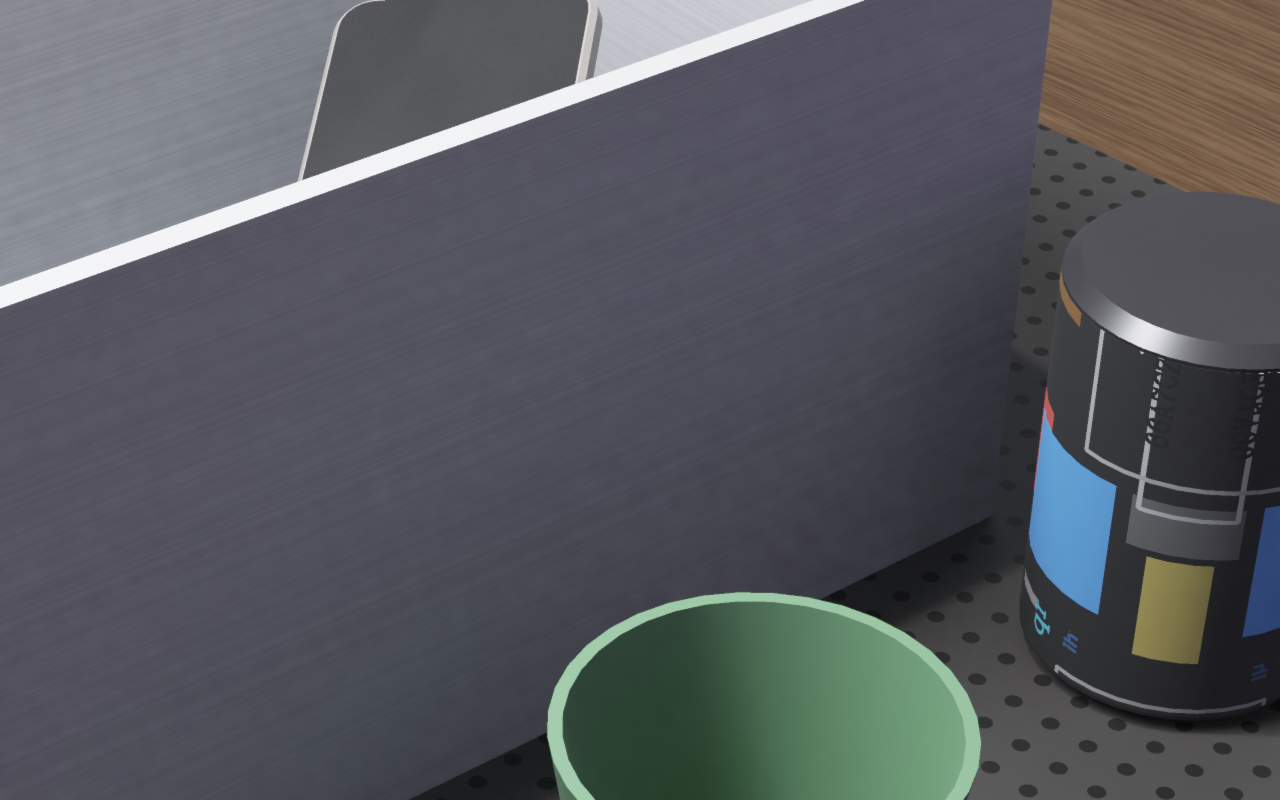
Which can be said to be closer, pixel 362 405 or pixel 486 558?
pixel 362 405

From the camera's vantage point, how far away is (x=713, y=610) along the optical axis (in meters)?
0.650

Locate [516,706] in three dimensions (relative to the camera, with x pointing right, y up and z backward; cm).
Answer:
(-2.9, -7.2, -72.2)

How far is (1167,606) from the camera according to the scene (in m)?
0.719

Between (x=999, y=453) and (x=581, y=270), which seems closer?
(x=581, y=270)

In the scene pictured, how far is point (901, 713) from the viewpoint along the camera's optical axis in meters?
0.644

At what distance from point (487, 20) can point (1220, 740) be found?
261mm

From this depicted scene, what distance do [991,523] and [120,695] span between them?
0.264m

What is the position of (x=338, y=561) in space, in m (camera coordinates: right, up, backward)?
(-0.065, -0.035, -0.660)

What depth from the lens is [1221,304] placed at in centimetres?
69.4

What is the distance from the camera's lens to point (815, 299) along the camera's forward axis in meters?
0.721

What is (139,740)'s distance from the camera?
0.648 meters

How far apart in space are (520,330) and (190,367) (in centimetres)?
8.4

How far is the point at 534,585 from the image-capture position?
705 millimetres

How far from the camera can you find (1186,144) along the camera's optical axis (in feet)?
7.193

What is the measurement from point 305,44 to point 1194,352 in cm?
28.2

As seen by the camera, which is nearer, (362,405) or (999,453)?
(362,405)
